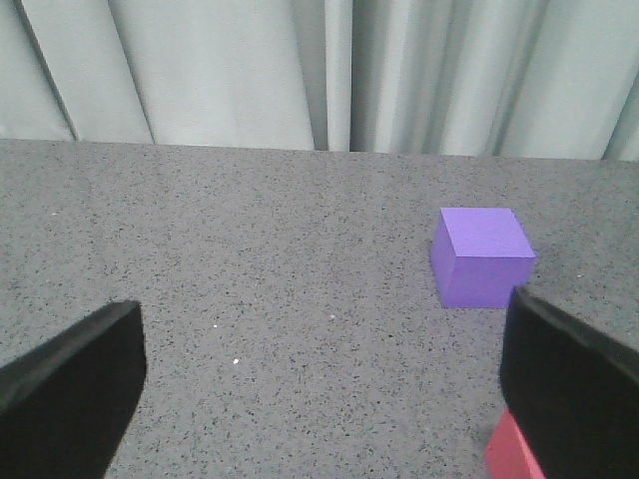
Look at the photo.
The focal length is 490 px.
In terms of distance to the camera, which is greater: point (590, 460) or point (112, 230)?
Point (112, 230)
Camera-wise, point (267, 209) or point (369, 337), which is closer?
Point (369, 337)
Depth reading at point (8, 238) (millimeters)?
466 mm
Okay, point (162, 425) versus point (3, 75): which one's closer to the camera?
Point (162, 425)
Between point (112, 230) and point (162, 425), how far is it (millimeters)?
219 mm
